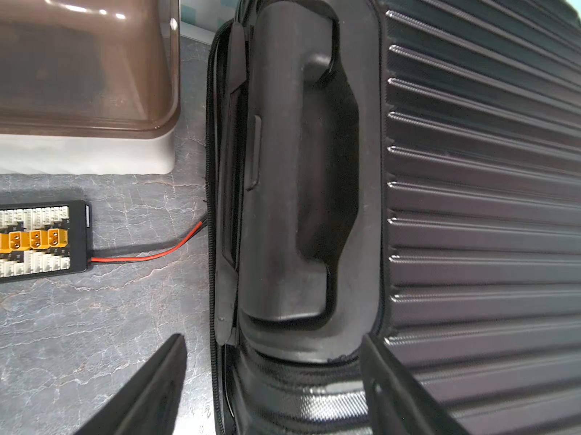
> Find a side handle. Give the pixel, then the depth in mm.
(293, 187), 128 mm
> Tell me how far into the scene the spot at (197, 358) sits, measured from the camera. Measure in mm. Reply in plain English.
About 266 mm from the camera.
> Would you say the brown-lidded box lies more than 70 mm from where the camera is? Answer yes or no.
yes
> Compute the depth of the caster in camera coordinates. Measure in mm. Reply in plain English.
I don't see the caster anywhere in the frame.
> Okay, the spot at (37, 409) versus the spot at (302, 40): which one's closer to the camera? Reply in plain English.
The closer one is the spot at (302, 40).
